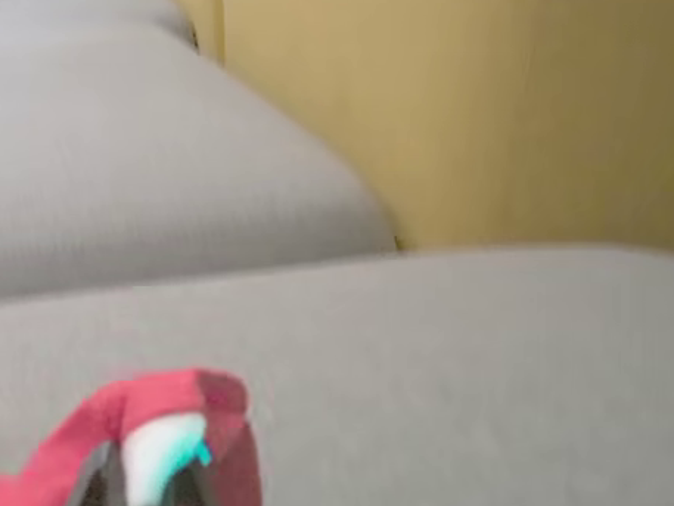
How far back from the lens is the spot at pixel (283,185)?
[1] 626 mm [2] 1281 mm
1
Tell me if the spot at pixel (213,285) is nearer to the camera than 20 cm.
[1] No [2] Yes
1
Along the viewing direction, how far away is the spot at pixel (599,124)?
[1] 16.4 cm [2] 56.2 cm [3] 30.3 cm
2
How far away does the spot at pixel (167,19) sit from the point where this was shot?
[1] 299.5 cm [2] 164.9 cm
2
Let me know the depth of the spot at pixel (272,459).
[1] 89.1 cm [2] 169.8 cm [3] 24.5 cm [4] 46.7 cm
3
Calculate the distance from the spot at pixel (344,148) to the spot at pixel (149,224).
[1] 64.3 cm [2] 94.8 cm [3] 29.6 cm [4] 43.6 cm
3
